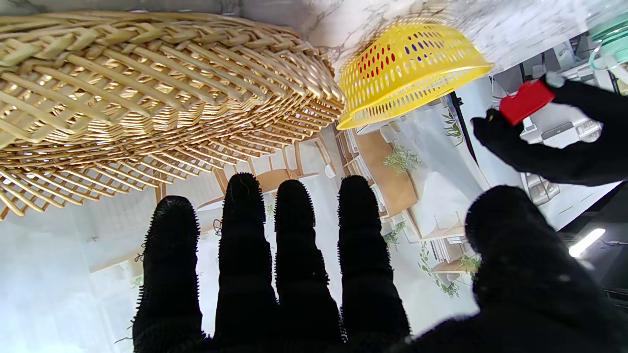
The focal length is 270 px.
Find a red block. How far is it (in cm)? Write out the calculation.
Position in the image: (525, 102)
Edge pixels: (518, 89), (534, 113)
Span in the image = √((534 - 518)² + (113 - 89)²) = 29 px
True span ≈ 2.4 cm
Distance from the camera = focal length × true span / span in the image = 270 × 2.4 / 29 = 22.3 cm
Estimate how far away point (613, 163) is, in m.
0.22
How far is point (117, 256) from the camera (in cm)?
54.4
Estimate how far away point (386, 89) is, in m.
0.26
